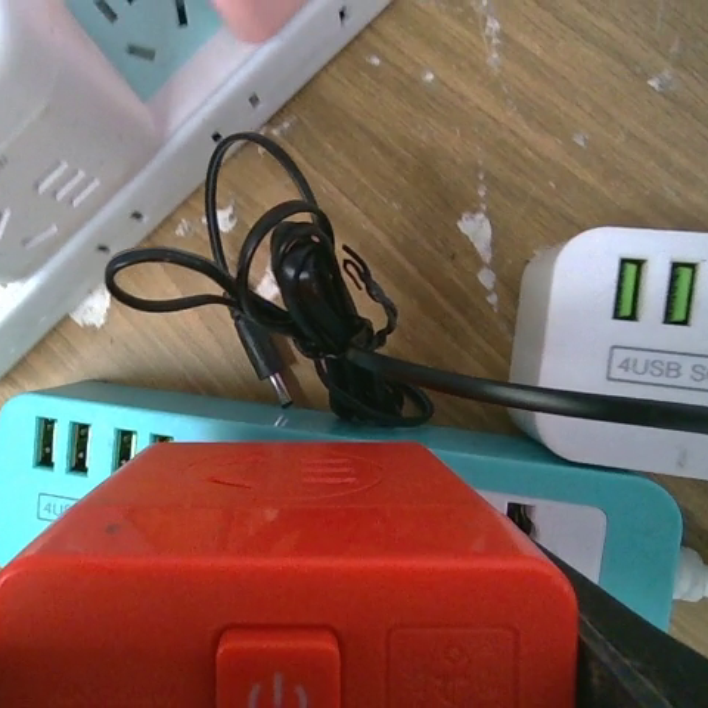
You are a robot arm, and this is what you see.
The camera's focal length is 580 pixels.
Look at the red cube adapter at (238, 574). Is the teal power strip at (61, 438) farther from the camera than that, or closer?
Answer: farther
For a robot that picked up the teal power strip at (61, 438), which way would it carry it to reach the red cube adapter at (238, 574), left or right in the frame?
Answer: right
